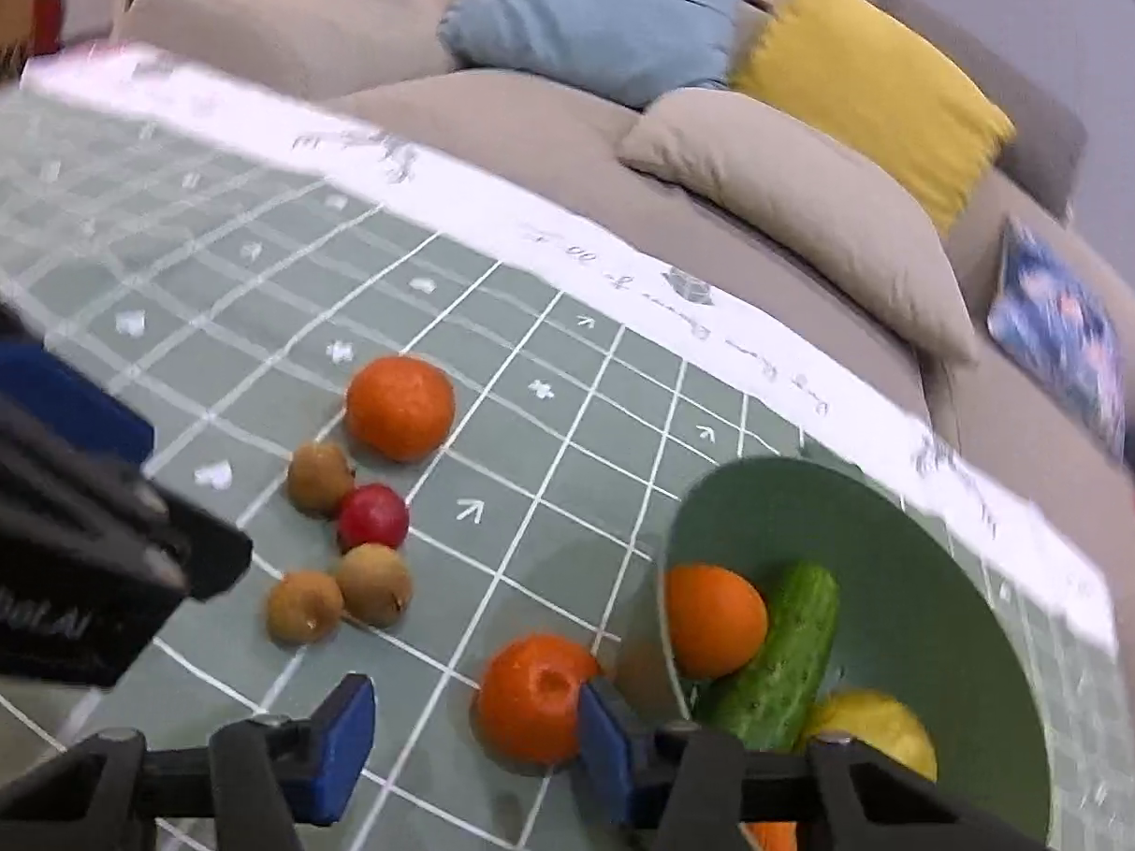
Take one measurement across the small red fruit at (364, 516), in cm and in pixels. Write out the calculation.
Actual size ≈ 2.7 cm
Opposite edges: (337, 518), (408, 514)
Apparent size = √((408 − 337)² + (518 − 514)²) = 71 px
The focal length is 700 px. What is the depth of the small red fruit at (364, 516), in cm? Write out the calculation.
Depth = focal length × actual size ÷ apparent size = 700 × 2.7 ÷ 71 = 26.6 cm
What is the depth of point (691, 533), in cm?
23.8
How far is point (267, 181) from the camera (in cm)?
44.2
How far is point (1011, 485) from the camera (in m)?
0.566
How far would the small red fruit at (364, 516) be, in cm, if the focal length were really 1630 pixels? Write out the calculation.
Depth = focal length × actual size ÷ apparent size = 1630 × 2.7 ÷ 71 = 62.0 cm
